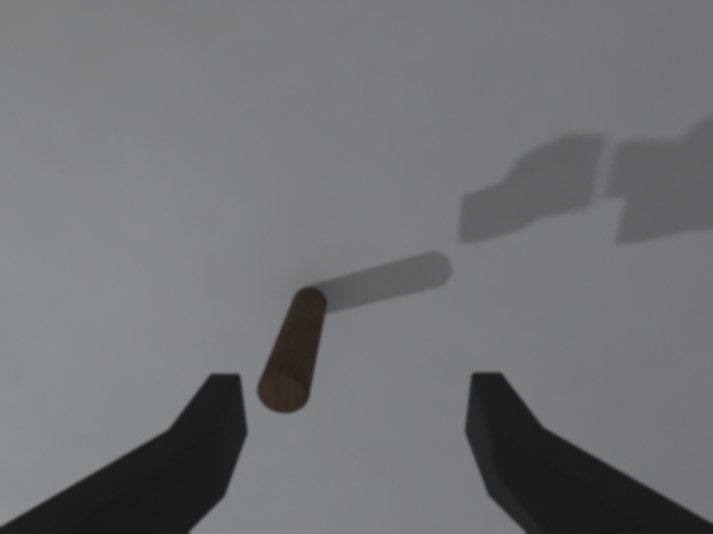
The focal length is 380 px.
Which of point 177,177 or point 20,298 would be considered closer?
point 177,177

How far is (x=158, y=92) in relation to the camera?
17.0 cm

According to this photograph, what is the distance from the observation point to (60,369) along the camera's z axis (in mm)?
220

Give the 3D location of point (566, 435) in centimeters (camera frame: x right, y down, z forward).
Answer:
(12.9, 10.5, 23.3)

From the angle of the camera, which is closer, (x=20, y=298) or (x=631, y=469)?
(x=20, y=298)

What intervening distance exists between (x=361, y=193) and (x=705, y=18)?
0.531ft

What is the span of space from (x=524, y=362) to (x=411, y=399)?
0.225 ft

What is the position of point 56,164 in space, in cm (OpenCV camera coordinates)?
(-14.4, -4.9, 18.1)

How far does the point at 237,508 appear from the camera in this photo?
256 millimetres

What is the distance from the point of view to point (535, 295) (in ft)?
0.66

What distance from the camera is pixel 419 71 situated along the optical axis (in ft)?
0.55

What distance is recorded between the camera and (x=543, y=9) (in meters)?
0.16

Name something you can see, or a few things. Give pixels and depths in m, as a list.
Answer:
- cylinder (294, 353): 0.140 m

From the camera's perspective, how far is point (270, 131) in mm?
175

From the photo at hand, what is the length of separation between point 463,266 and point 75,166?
0.646 ft

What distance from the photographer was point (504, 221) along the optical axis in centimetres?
18.8

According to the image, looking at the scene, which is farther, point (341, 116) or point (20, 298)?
point (20, 298)

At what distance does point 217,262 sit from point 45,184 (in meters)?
0.09
